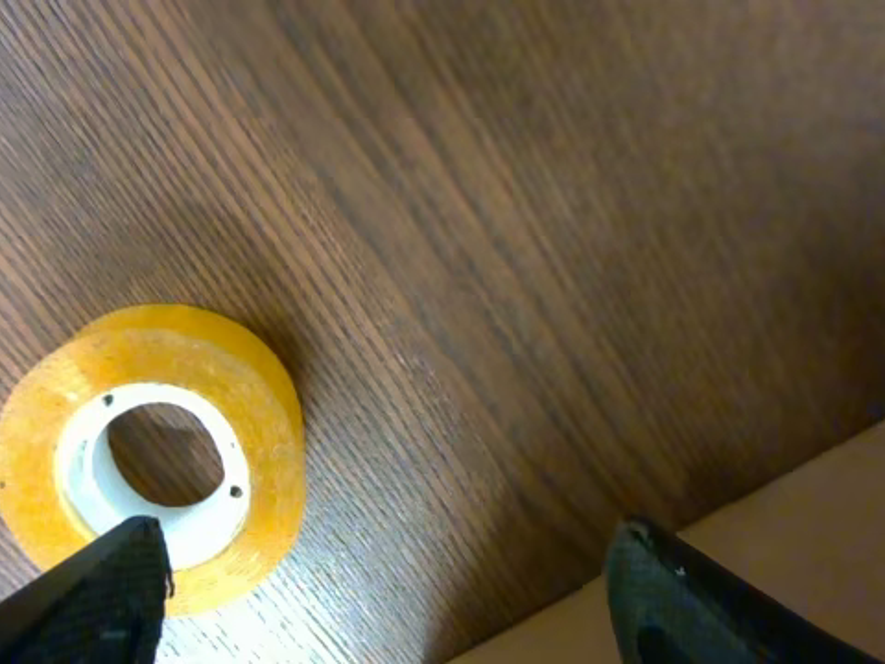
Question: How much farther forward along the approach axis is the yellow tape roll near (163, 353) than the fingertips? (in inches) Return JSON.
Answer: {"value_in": 0.7}

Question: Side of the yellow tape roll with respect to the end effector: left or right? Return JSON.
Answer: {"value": "left"}

